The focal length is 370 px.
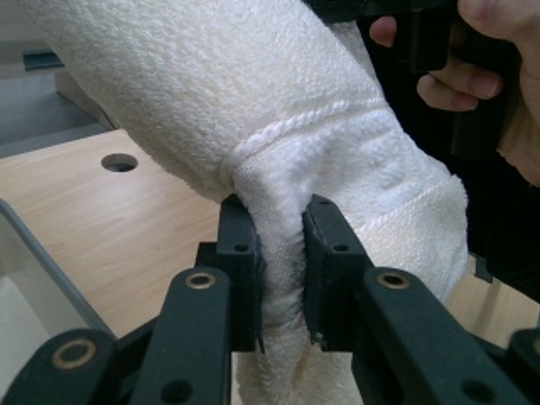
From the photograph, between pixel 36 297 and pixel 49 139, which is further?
pixel 49 139

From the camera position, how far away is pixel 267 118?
94mm

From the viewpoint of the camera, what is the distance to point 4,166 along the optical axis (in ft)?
1.434

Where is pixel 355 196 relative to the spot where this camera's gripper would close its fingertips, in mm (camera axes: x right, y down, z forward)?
(27, -9, 4)

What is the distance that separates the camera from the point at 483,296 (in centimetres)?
44.8

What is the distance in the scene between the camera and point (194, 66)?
0.089 meters

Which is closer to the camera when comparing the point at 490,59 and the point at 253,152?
the point at 253,152

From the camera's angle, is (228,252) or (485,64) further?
(485,64)

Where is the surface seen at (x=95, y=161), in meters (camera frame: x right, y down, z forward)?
(-0.243, -0.057, 0.489)

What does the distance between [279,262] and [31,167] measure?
0.476 meters

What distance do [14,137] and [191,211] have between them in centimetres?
146.8

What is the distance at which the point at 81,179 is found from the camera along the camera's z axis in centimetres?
45.2

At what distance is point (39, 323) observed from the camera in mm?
284

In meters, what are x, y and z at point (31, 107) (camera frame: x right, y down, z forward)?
(-1.186, -0.474, 1.712)

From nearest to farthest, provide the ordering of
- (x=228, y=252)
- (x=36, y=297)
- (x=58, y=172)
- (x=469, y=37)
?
(x=228, y=252) < (x=469, y=37) < (x=36, y=297) < (x=58, y=172)

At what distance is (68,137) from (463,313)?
1.662 meters

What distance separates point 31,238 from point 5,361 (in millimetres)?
98

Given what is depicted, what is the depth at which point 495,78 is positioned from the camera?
197 millimetres

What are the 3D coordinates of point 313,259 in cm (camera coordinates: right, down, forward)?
(1.0, 1.3, 8.7)

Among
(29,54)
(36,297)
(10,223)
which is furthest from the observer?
(29,54)

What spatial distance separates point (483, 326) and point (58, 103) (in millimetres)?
2016

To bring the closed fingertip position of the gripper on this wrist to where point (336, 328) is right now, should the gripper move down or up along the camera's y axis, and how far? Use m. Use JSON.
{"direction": "down", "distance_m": 0.020}

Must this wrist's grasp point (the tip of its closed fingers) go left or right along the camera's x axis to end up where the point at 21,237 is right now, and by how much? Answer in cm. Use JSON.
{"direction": "left", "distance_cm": 18.4}

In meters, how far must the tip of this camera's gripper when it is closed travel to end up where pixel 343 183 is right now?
0.027

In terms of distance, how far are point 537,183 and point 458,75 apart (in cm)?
8.2

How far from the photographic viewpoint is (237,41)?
0.094 m

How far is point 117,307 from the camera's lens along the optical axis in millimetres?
319
